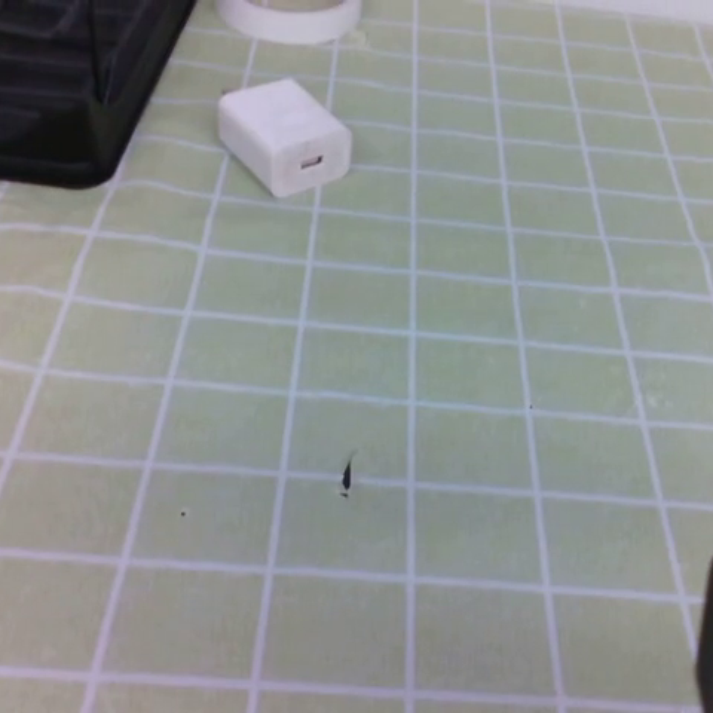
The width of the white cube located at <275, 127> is 63 millimeters.
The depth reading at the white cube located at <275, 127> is 446 millimeters.
